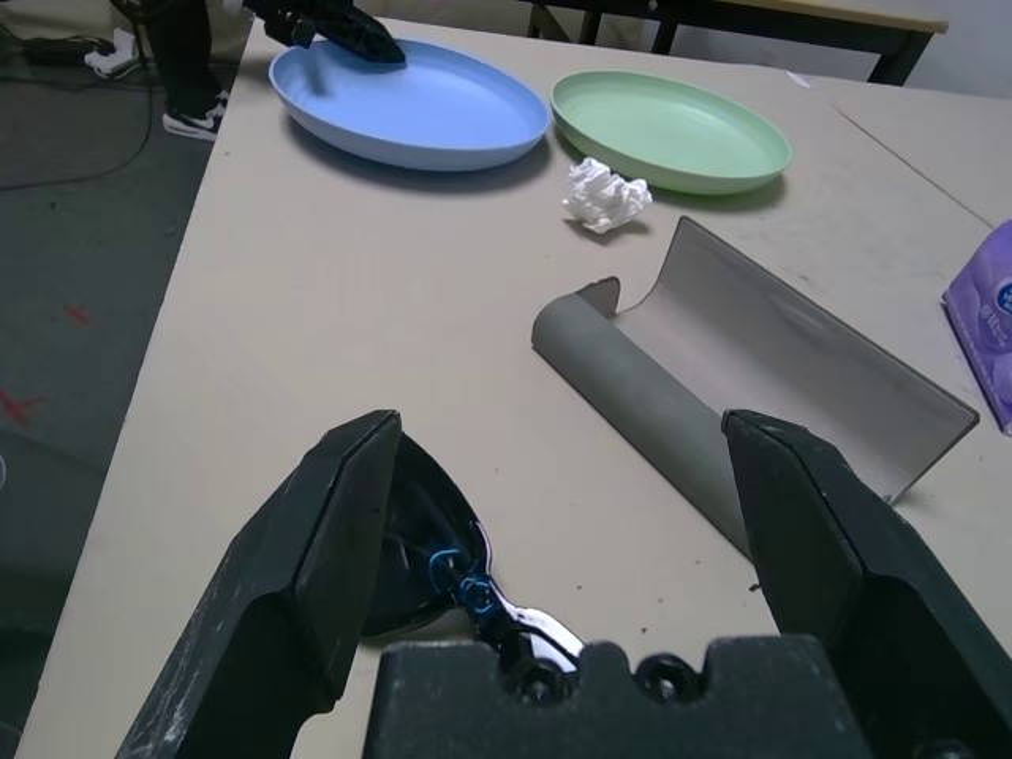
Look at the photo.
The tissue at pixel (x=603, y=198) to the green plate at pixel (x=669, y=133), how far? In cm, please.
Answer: That's roughly 18.0 centimeters.
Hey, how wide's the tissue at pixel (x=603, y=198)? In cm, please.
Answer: Best guess: 4.7 centimeters.
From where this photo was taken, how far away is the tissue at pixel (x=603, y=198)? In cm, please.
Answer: Its depth is about 36.4 centimeters.
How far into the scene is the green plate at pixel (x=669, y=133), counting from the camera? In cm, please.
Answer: The depth is 50.0 centimeters.
